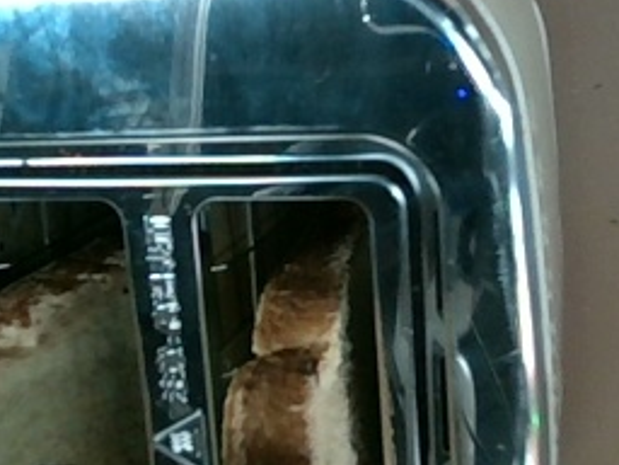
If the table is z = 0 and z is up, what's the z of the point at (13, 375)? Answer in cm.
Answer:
It's 19.6 cm up.
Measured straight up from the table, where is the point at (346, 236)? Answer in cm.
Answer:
It's 16.8 cm up.
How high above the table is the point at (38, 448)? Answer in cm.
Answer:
Its height is 19.3 cm.
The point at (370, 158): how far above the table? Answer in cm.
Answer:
It's 18.4 cm up.
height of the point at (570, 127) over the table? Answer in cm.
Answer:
It's 0.0 cm up.
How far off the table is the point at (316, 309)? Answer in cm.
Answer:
It's 18.5 cm up.
